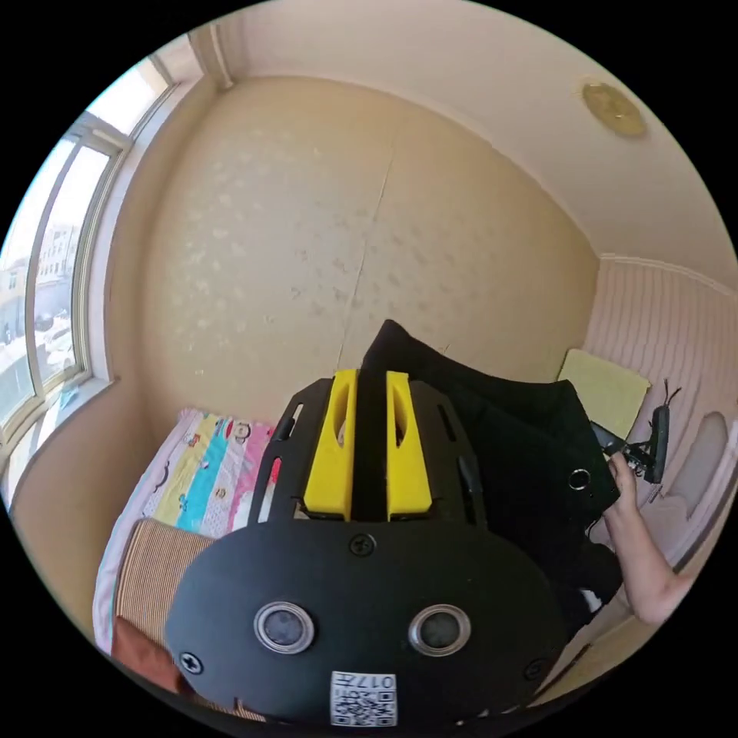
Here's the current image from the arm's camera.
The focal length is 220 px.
How much is the distance from the point at 502,366 to the point at 376,264 (feet)? Reply in plain English.
Close to 4.2 feet.
How much is the distance from the point at 350,250 to the point at 303,371 (feet)? Reply in plain English.
Close to 2.4 feet.
How much is the distance from the point at 354,241 to the point at 524,331 (feet)? Reply in plain English.
Close to 4.9 feet.
